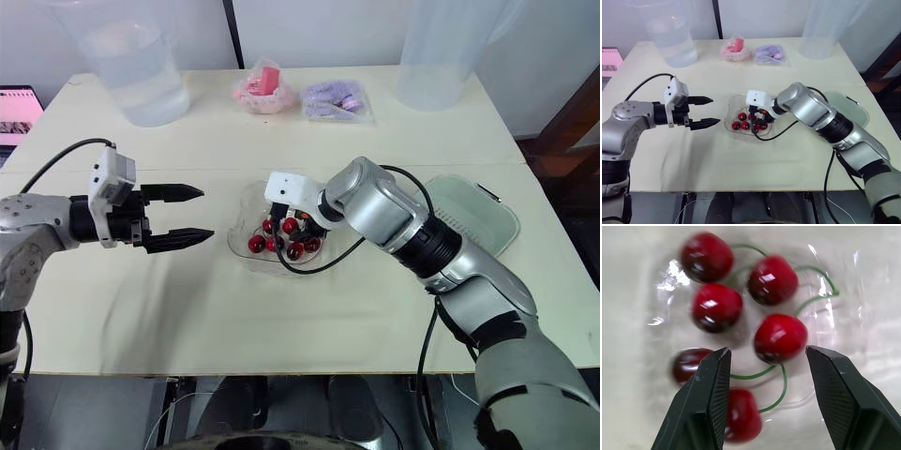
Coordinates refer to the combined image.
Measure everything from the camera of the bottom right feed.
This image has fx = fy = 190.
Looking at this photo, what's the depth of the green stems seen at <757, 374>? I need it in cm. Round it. 13 centimeters
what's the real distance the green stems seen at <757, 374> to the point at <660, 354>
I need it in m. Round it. 0.06 meters
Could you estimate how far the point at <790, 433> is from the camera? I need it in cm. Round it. 12 centimeters
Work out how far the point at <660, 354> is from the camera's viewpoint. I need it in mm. 123 millimeters
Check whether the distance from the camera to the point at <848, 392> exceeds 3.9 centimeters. yes
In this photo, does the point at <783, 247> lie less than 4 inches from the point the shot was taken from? no
